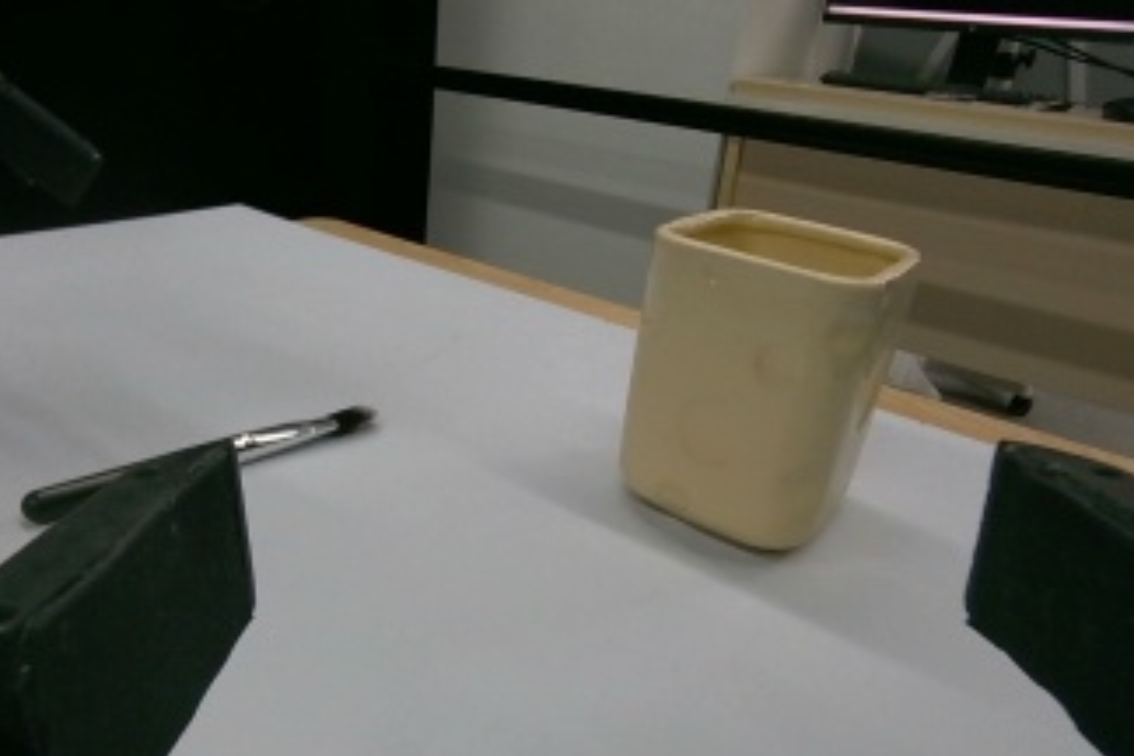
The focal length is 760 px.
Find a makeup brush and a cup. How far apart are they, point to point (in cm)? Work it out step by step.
Makeup brush: pixel (288, 439), depth ≈ 32.1 cm
Cup: pixel (775, 288), depth ≈ 24.0 cm
Gap across the image ≈ 18.7 cm
Depth gap = 32.1 − 24.0 = 8.1 cm
Distance = √(gap across the image² + depth gap²) = √(18.7² + 8.1²) = 20.4 cm
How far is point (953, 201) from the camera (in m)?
1.25
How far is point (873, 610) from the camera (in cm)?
25.9
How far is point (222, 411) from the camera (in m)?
0.35
